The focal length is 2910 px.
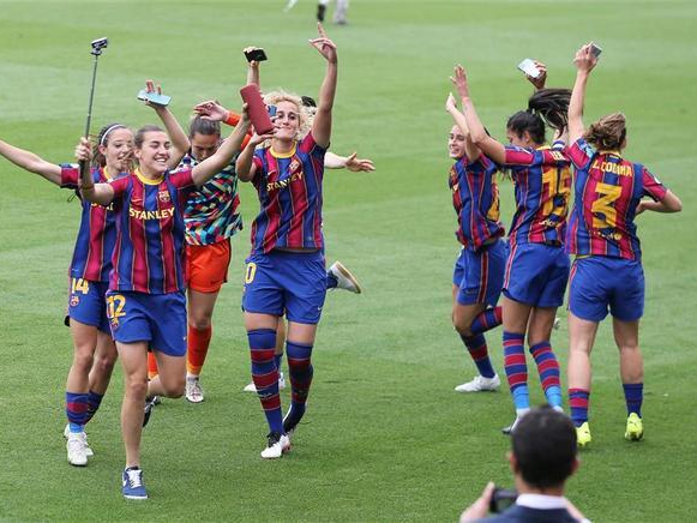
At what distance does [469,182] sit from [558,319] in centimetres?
385

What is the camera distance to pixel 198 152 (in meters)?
19.4

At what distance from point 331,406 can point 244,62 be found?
28.7 metres

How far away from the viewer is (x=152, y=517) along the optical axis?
51.0 ft

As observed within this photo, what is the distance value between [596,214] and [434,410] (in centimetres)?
236

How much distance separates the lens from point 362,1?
70754 millimetres

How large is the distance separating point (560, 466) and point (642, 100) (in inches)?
1573

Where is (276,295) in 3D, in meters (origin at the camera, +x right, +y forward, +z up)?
(-0.44, 17.92, -0.21)

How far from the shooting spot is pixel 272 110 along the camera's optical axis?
59.1 ft

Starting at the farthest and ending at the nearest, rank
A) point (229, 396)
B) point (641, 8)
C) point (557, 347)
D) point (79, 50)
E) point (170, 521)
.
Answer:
point (641, 8) → point (79, 50) → point (557, 347) → point (229, 396) → point (170, 521)

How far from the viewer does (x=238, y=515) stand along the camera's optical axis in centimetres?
1578

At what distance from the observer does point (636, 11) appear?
73.9 meters

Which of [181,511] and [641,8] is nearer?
[181,511]

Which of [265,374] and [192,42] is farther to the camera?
[192,42]

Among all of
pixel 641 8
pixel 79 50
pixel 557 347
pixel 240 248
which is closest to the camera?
pixel 557 347

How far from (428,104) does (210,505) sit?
2858 cm

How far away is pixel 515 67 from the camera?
2049 inches

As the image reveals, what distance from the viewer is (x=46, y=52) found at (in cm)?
4772

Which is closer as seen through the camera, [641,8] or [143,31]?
[143,31]

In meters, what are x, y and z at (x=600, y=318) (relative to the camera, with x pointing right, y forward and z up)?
(1.64, 18.92, -0.37)

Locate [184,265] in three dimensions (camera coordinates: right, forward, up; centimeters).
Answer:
(-95, 1684, -2)

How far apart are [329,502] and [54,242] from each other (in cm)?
1193

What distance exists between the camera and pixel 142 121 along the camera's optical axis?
1502 inches
